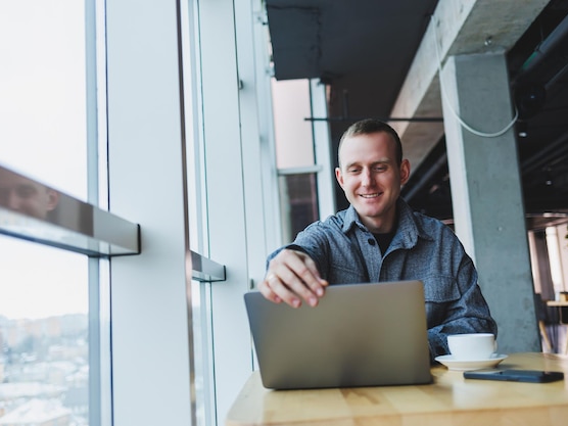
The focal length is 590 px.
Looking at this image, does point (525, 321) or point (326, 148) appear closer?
point (525, 321)

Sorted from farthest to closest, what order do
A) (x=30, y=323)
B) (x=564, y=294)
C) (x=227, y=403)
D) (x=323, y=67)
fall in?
(x=564, y=294)
(x=323, y=67)
(x=227, y=403)
(x=30, y=323)

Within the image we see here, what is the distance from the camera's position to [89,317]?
4.50 feet

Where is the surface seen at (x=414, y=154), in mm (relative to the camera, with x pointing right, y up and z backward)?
(1890, 845, -8571)

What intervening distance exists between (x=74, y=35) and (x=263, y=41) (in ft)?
16.2

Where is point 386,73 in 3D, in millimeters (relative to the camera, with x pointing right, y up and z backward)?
(1151, 1570, -6620)

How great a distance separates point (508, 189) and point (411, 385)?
12.2ft

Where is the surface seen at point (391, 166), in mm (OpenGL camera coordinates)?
(381, 166, -2085)

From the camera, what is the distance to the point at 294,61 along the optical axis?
6.00 meters

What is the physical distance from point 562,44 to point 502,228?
5.74ft

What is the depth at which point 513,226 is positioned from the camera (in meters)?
4.45

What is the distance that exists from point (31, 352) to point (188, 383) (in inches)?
16.2

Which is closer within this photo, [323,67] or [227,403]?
[227,403]

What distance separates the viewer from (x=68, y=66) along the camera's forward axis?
4.48 ft

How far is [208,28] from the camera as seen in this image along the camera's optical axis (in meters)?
3.13

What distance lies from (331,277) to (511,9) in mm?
2813

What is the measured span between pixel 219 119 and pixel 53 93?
1.83m

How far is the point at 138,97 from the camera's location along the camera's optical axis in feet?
4.98

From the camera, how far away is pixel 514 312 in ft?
14.4

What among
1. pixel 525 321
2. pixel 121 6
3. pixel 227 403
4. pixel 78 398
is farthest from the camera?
pixel 525 321

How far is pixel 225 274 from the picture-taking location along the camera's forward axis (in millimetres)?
2814

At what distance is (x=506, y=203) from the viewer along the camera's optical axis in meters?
4.48

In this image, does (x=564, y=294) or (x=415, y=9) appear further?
(x=564, y=294)
